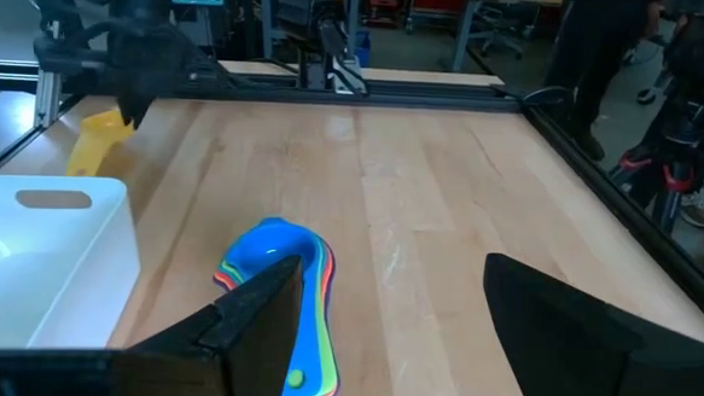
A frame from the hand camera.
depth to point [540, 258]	15.3 in
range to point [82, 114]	21.9 in
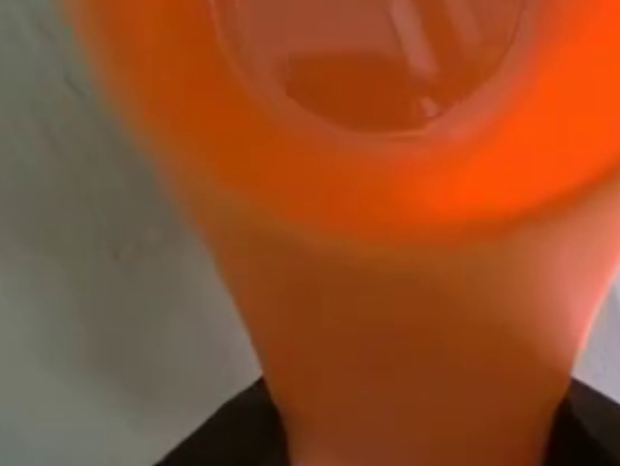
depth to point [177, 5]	4.6 in
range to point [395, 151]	4.6 in
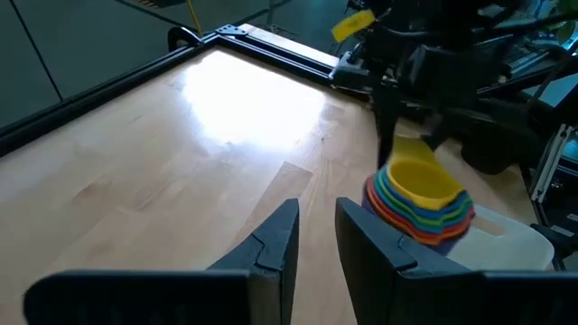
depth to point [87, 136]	16.7 in
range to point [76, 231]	12.6 in
